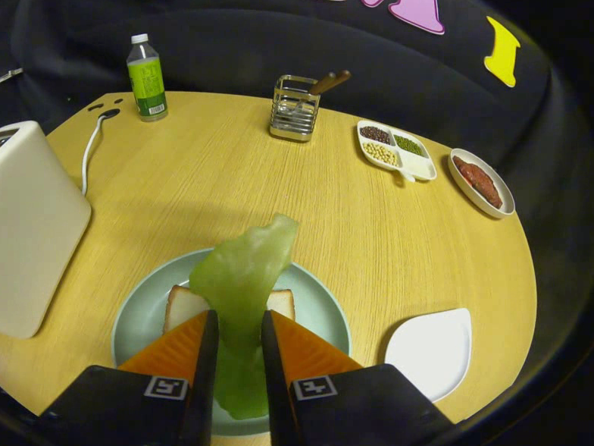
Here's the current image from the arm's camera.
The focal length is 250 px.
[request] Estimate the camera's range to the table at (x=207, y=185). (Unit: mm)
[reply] 317 millimeters.
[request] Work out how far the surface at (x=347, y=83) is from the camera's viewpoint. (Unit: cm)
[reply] 50.9 centimeters.
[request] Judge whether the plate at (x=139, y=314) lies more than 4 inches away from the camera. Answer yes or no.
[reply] Yes.
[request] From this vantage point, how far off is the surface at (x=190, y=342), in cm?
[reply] 9.9 centimeters.
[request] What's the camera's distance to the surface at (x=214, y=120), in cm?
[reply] 43.1 centimeters.
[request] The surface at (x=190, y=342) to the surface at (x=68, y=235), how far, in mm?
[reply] 222 millimeters.
